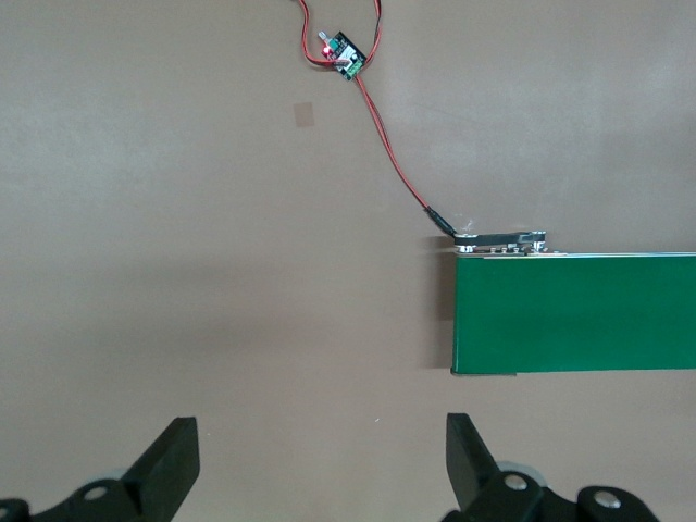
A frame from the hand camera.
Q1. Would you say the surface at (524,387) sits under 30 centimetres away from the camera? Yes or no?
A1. No

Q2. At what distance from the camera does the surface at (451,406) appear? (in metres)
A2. 0.615

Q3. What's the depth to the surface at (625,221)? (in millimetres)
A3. 568

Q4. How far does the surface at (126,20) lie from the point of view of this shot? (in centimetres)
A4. 51.6

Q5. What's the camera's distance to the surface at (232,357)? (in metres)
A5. 0.597

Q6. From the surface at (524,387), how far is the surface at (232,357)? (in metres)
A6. 0.424

